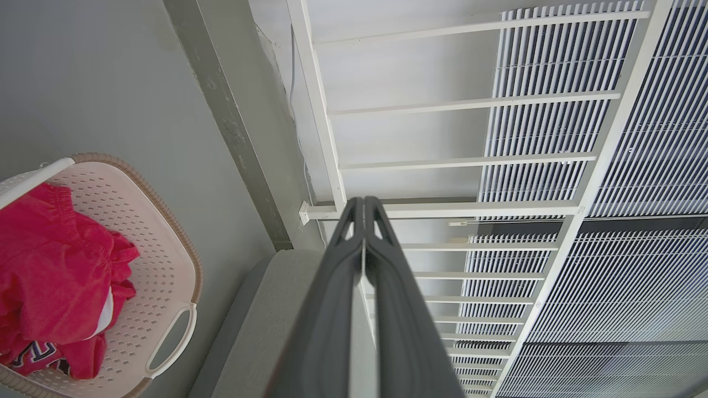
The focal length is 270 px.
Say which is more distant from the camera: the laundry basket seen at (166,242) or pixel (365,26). For the laundry basket seen at (166,242) versus pixel (365,26), the deeper object is pixel (365,26).
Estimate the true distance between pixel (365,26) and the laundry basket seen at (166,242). The Euclidean distance from pixel (365,26) to the laundry basket seen at (166,242) measures 81.3 cm.
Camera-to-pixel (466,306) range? The distance from the camera to pixel (466,306) comes out to 134.2 cm.
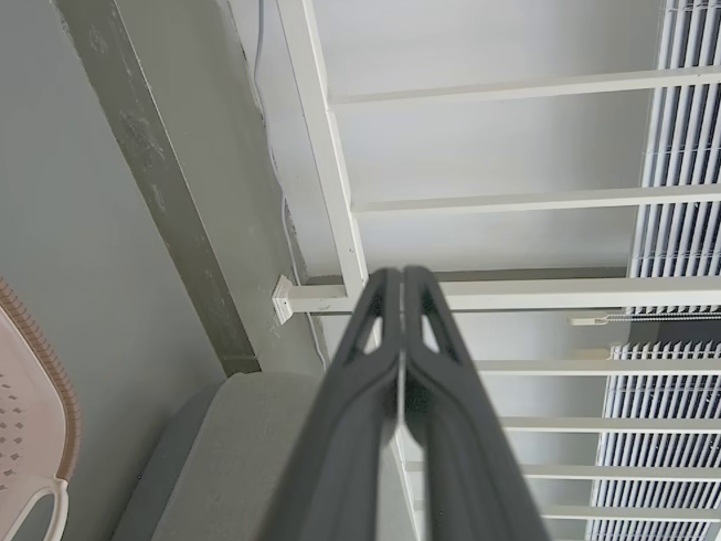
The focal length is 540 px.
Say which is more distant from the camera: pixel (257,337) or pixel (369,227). For pixel (257,337) versus pixel (369,227), the deeper object is pixel (369,227).
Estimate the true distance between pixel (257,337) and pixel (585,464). The Euclidean distance from pixel (257,337) to pixel (585,464) measures 87.7 cm.
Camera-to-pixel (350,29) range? The distance from the camera to pixel (350,29) comes out to 96.9 cm.
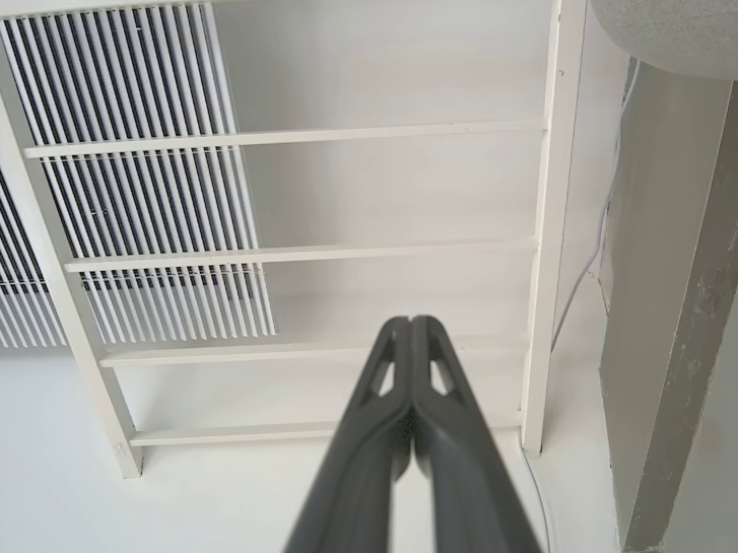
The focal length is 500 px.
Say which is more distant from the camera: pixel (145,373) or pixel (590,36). For pixel (145,373) versus pixel (590,36), the deeper object is pixel (145,373).
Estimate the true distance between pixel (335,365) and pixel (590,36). The Euclidean distance from pixel (335,365) to pixel (590,36) measures 81.4 cm.
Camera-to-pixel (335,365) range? The distance from the camera to pixel (335,365) comes out to 112.7 cm.
